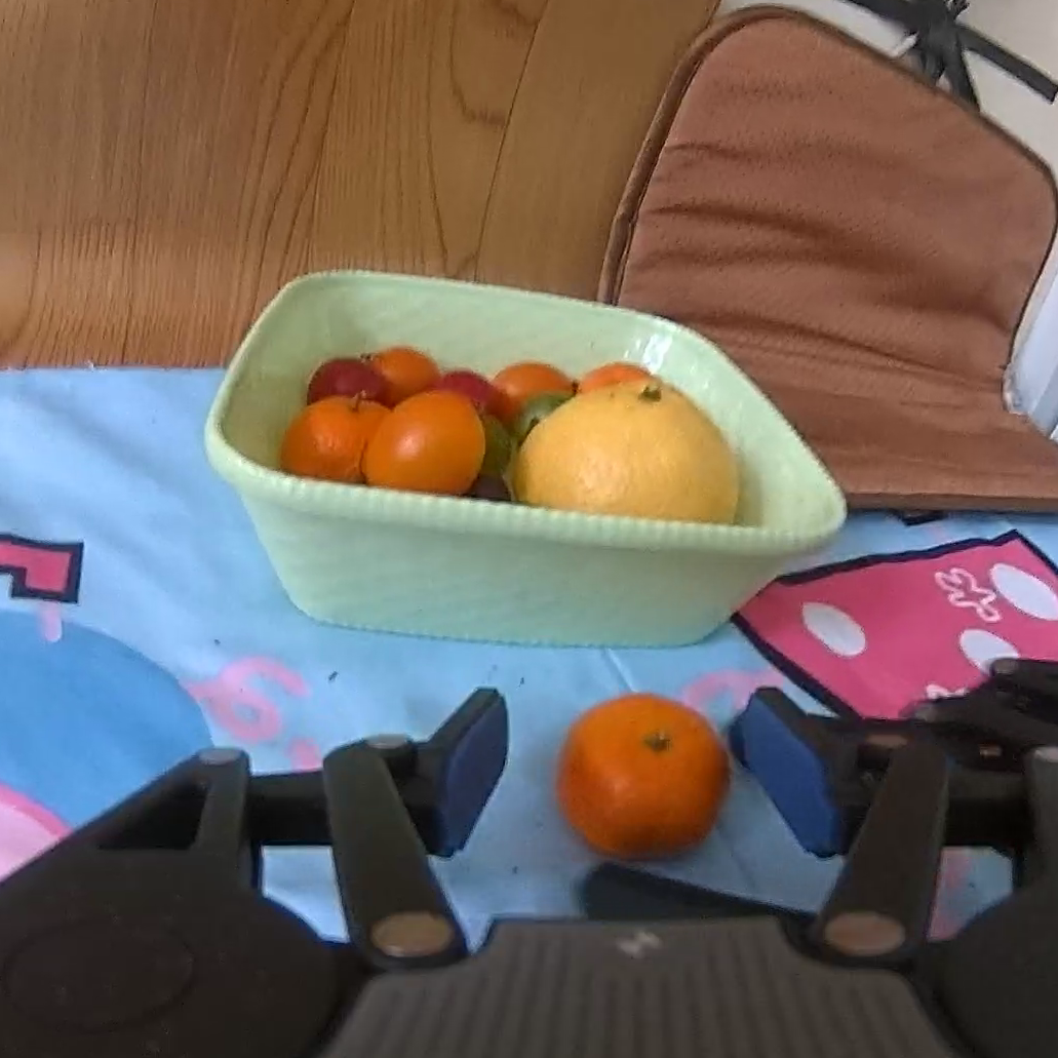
Q1. Trimming the image from the top edge downward, which of the yellow fruit at pixel (627, 449) or the larger orange fruit at pixel (644, 765) stays visible longer?
A1. the larger orange fruit

Q2. In a vertically flipped version of this photo, is the brown cushion at pixel (815, 208) on the right or left?
A2. right

